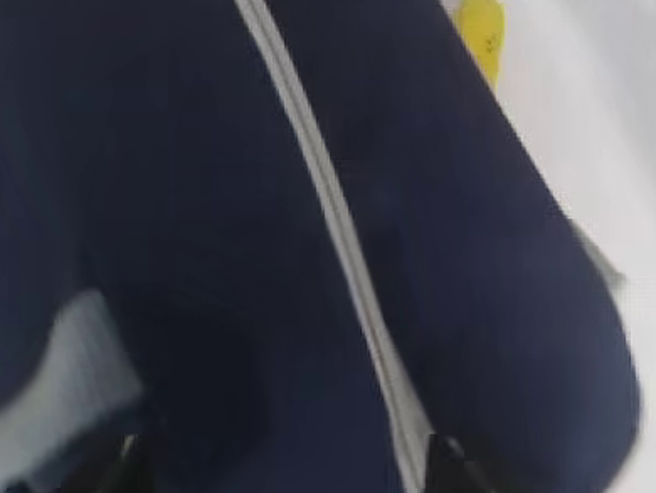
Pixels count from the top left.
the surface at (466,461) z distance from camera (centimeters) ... 10
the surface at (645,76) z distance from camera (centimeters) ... 52
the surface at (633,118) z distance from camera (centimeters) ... 50
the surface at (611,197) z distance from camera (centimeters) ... 48
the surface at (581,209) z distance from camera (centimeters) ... 46
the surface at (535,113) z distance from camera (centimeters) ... 48
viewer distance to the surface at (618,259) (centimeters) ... 46
